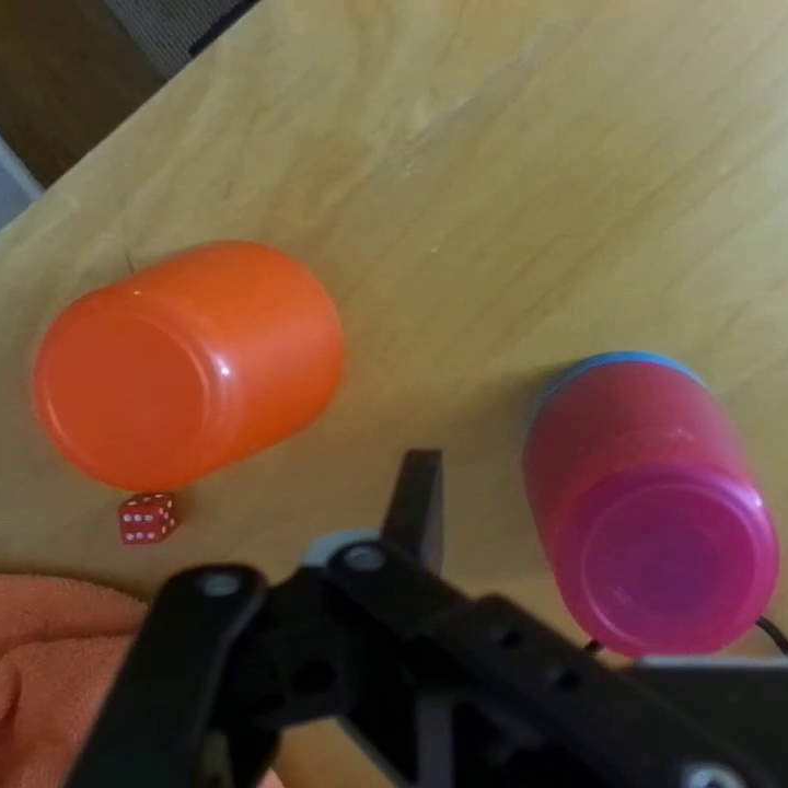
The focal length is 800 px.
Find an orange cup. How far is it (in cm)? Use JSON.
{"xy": [187, 364], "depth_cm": 21.1}
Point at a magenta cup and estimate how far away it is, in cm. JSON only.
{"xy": [655, 523], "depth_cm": 19.7}
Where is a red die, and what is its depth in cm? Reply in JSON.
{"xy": [148, 510], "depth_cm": 30.0}
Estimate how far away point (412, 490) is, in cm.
13.6
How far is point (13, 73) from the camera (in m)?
1.049
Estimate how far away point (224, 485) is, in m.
0.310
